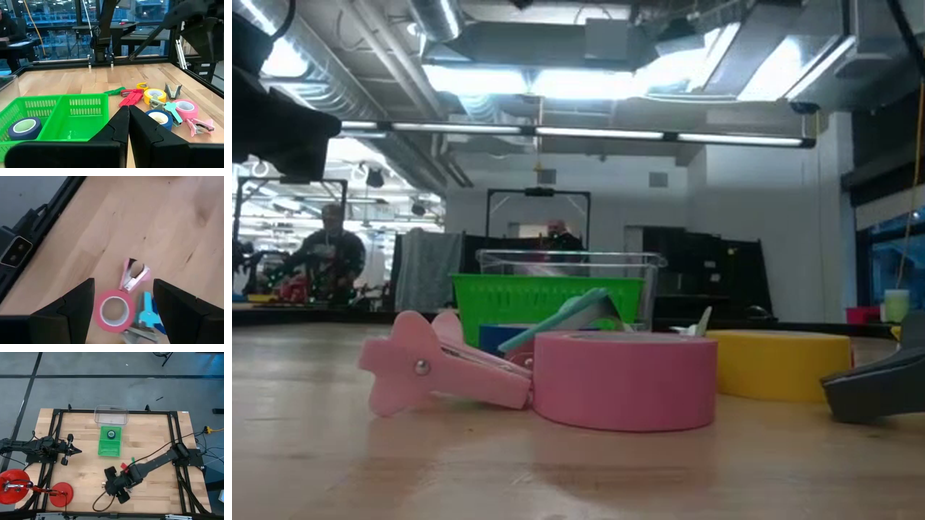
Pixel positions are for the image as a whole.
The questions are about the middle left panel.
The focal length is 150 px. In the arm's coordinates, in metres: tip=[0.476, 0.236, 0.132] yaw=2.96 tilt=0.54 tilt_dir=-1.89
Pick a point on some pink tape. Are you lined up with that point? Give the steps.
Pink tape: at (114, 309)
Where the gripper would land: (111, 287)
Error right in the picture ≈ 0.005 m
Error up in the picture ≈ -0.037 m
Picture right, in the arm's axes = (cos(yaw), sin(yaw)) = (cos(2.96), sin(2.96)) = (-0.984, 0.181)
Picture up, in the arm's axes = (-sin(yaw), cos(yaw)) = (-0.181, -0.984)
Move = error right · picture right + error up · picture up = 0.005 · (-0.984, 0.181) + (-0.037) · (-0.181, -0.984) = (0.002, 0.037) m
New position = tip + move = (0.476, 0.236) + (0.002, 0.037) = (0.478, 0.273) m
Length of the move = √(0.002² + 0.037²) = 0.037 m
Lined up (within 0.02 m)? 0.037 ≥ 0.02, so no
